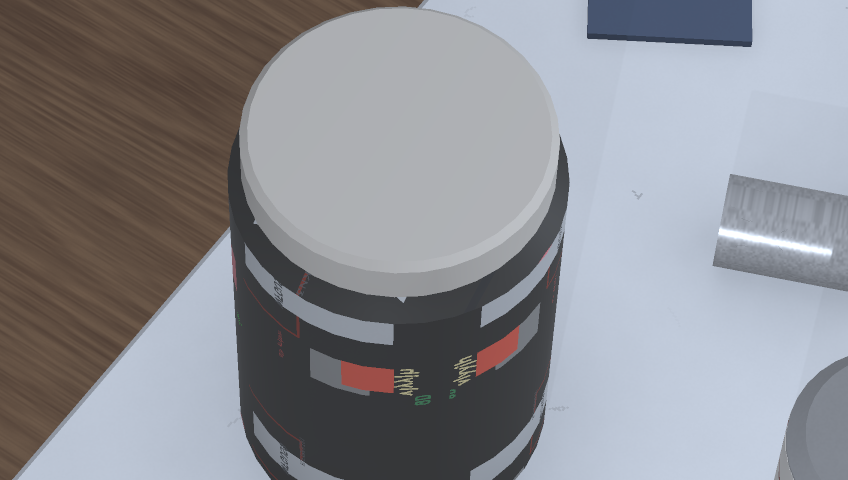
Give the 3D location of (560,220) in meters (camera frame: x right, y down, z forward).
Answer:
(0.034, -0.005, 0.796)

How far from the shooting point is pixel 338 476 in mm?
852

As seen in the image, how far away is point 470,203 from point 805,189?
17.0cm

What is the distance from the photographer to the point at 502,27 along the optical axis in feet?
3.186

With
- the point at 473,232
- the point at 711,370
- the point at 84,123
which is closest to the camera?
the point at 473,232

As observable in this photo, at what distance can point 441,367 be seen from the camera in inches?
31.52

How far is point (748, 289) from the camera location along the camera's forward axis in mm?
924

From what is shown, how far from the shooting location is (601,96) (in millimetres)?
959

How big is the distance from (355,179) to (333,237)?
0.017 m

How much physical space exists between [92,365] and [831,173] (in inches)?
32.86

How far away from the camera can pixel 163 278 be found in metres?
1.751

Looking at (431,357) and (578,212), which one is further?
(578,212)

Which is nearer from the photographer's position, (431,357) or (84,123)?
(431,357)

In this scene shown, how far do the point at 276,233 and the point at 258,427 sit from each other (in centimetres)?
10.4

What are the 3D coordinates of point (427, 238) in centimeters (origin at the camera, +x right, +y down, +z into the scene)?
(0.1, 0.0, 76.9)

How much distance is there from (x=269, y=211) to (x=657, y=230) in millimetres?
191

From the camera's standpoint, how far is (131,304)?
1742mm

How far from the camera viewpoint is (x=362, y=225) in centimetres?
77.1

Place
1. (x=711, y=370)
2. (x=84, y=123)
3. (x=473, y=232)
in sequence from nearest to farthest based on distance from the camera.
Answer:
(x=473, y=232) < (x=711, y=370) < (x=84, y=123)

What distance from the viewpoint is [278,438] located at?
0.856 m

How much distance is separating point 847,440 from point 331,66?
158 millimetres

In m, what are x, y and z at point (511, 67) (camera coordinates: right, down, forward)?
(0.022, -0.042, 0.796)
